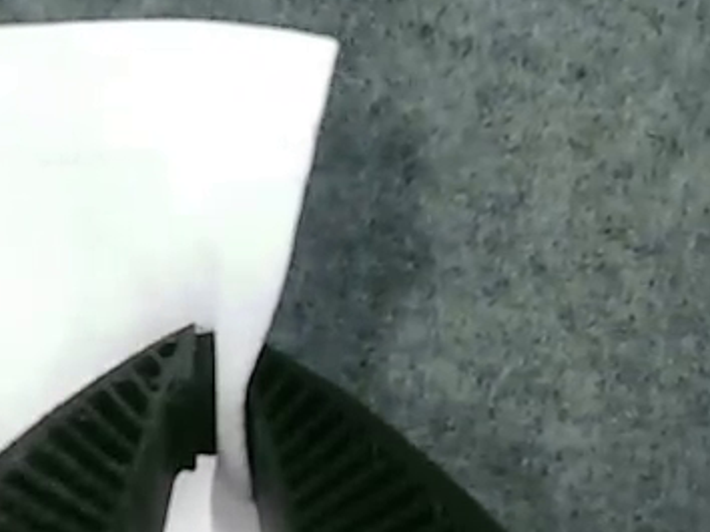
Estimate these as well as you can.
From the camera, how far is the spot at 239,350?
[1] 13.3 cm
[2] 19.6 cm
[1]
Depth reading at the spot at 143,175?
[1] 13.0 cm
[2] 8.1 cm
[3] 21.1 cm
[1]
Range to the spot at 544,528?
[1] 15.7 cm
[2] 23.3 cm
[1]
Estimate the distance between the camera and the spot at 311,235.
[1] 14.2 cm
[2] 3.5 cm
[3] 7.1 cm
[1]
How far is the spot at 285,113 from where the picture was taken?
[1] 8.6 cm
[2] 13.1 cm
[2]
